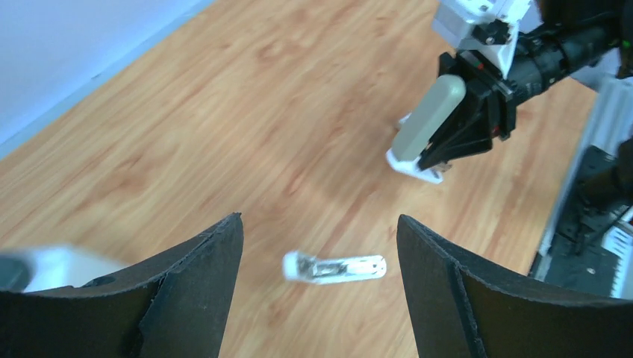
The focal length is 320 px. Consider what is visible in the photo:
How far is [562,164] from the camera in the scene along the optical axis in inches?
22.13

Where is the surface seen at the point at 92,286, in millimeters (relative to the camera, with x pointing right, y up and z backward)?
(-48, -22, -67)

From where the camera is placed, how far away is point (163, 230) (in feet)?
1.431

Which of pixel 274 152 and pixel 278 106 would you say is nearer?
pixel 274 152

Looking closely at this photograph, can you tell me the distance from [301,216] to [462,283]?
39.3cm

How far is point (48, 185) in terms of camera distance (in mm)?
440

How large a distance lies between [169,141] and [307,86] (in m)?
0.240

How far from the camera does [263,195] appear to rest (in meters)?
0.473

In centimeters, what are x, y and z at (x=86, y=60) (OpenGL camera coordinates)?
(-36.2, 18.7, -48.9)

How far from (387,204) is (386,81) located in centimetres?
23.5

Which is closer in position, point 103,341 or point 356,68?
point 103,341

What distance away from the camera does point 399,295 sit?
1.451 ft

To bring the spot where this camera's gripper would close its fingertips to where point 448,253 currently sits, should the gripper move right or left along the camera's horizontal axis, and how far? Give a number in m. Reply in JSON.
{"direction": "right", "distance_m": 0.039}

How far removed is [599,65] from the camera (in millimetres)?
661

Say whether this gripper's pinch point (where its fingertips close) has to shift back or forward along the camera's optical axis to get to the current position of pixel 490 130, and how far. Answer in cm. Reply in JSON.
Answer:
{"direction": "forward", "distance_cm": 17.3}

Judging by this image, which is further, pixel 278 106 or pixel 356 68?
pixel 356 68

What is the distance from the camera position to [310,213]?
47.1 cm

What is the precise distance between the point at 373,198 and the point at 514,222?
9.06 inches

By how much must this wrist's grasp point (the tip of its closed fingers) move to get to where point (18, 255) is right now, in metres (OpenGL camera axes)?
(-0.236, -0.040, -0.100)

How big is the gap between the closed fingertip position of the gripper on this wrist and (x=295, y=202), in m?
0.328

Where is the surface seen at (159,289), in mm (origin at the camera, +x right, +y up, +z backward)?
(-36, -24, -70)

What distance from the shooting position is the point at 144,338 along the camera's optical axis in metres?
0.065

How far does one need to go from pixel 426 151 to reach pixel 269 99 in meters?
0.290

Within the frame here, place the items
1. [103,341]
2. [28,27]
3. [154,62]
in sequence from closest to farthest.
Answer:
[103,341], [28,27], [154,62]

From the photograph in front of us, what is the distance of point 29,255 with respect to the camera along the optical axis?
0.257m

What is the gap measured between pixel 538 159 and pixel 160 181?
61.9 cm

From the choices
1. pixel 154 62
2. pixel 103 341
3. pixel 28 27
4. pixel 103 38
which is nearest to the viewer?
pixel 103 341
